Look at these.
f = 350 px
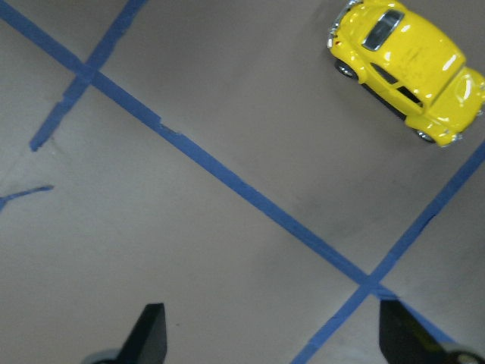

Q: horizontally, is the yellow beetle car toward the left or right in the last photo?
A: Right.
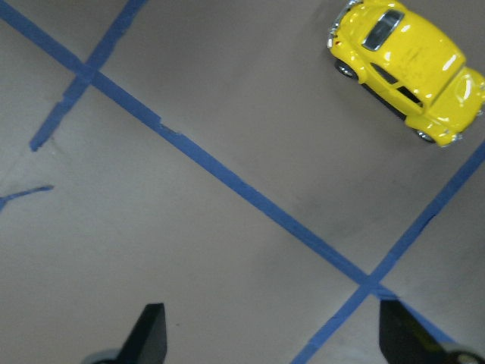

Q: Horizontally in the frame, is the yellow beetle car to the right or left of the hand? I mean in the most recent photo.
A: Right.
